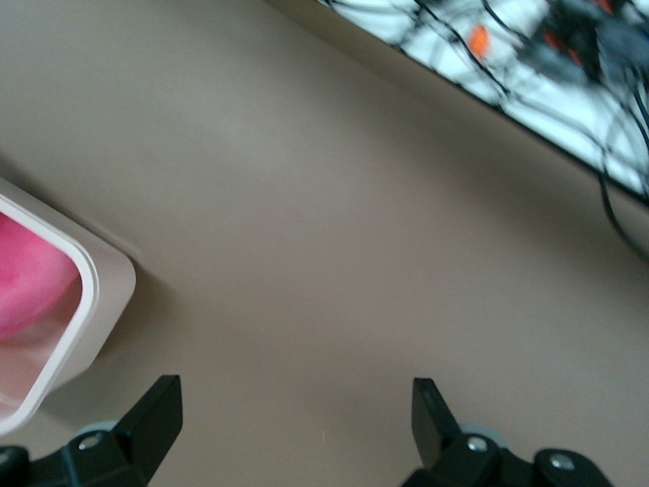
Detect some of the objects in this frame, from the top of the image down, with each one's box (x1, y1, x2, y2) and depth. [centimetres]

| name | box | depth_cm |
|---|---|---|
| white plastic container | [0, 179, 135, 435] | 40.4 |
| pink object | [0, 213, 79, 340] | 49.1 |

